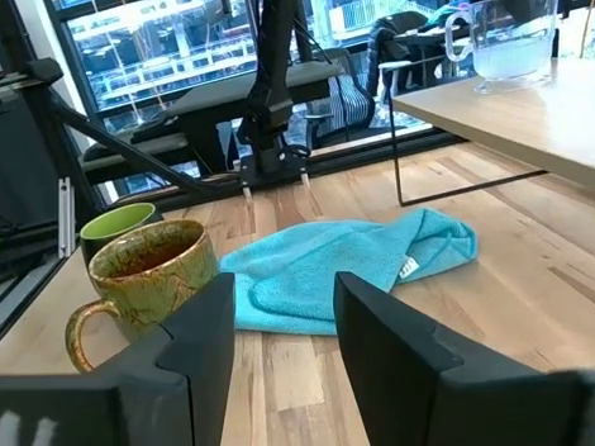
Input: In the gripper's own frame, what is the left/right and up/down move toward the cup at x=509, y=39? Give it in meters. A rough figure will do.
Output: right 0.25, up 0.08
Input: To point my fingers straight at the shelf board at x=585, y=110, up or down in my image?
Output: up
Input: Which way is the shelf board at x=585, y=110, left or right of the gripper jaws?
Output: right
